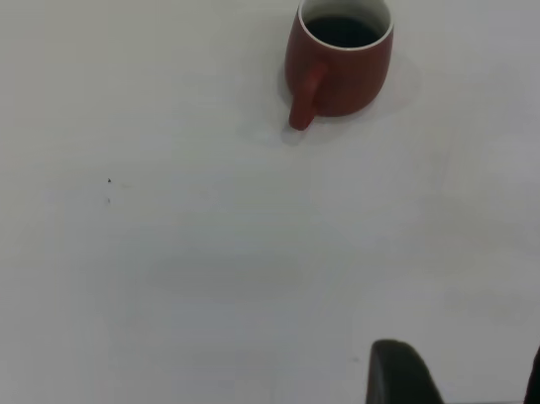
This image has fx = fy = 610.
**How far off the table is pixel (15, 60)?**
0.0 centimetres

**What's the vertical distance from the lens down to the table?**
46.0 centimetres

